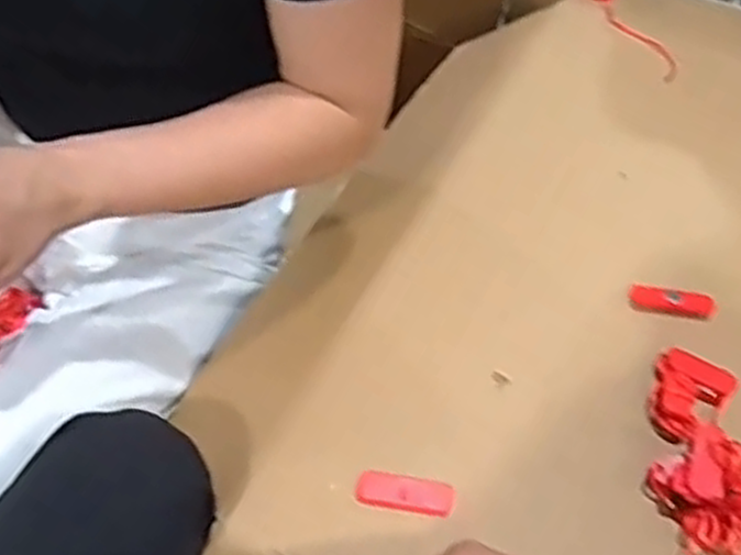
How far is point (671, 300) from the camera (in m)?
0.642
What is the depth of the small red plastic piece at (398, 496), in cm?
55.9
